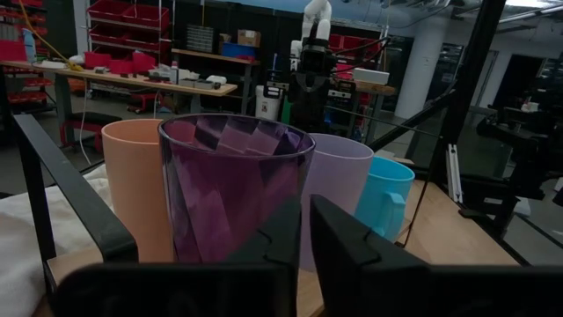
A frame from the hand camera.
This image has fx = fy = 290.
Q: Is the spot at (183, 47) at less than 6 meters from the camera? Write 1 for yes and 0 for no.
A: 1
Q: Is the spot at (300, 72) at less than 1.2 meters from the camera? Write 1 for yes and 0 for no.
A: 1
Q: Is the spot at (544, 70) at less than 10 meters from the camera? Write 1 for yes and 0 for no.
A: 1
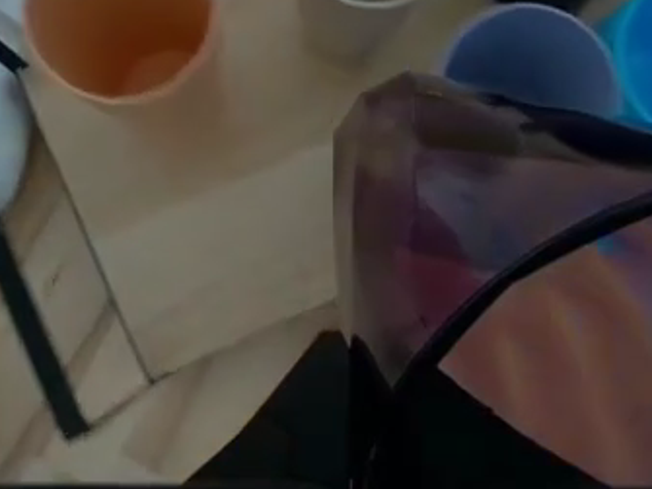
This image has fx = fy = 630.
Q: Is the spot at (314, 248) at less than 0.15 meters from the camera? Write 1 for yes and 0 for no.
A: 0
Q: Is the spot at (215, 10) at less than 0.1 meters from the camera? Write 1 for yes and 0 for no.
A: 0
Q: Is the spot at (172, 324) at less than 0.52 meters from the camera? Write 1 for yes and 0 for no.
A: 1
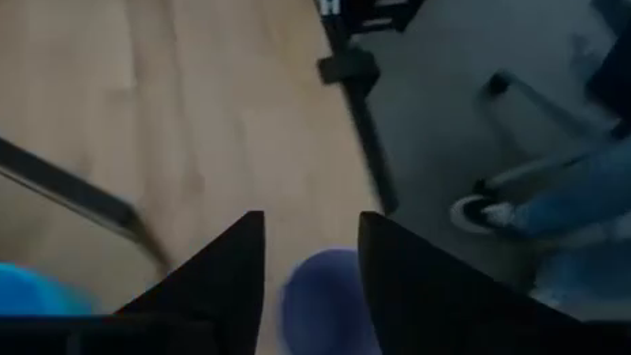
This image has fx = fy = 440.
Q: Is the spot at (358, 129) at less than 0.8 meters from the camera? Write 1 for yes and 0 for no.
A: 1
Q: Is the spot at (420, 112) at less than 2 meters from the camera? Write 1 for yes and 0 for no.
A: 1
Q: Is the spot at (180, 46) at less than 0.5 meters from the camera? Write 1 for yes and 0 for no.
A: 1
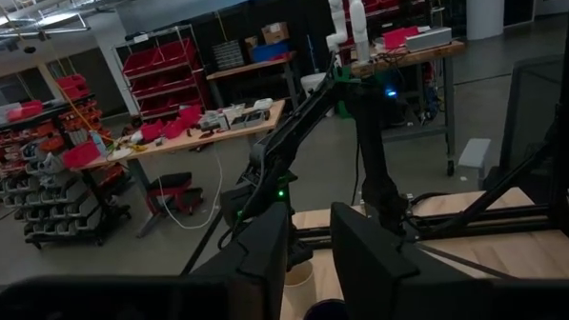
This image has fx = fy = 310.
Q: Is the spot at (262, 167) at less than 0.2 meters from the camera? Write 1 for yes and 0 for no.
A: 0
Q: Is the spot at (147, 34) at less than 3.4 meters from the camera? Write 1 for yes and 0 for no.
A: 0
Q: Is the spot at (446, 164) at less than 6 meters from the camera? Write 1 for yes and 0 for no.
A: 1
